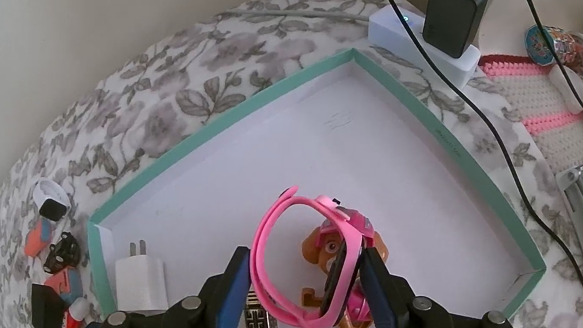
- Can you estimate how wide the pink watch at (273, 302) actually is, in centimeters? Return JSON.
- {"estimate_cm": 4.9}
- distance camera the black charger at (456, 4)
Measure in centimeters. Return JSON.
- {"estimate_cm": 14.1}
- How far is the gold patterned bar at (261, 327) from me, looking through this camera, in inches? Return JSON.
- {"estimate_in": 5.3}
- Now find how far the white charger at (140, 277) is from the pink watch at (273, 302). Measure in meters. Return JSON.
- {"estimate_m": 0.110}
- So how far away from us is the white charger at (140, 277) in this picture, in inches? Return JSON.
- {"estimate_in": 6.0}
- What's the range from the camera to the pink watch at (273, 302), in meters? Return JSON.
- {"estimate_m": 0.113}
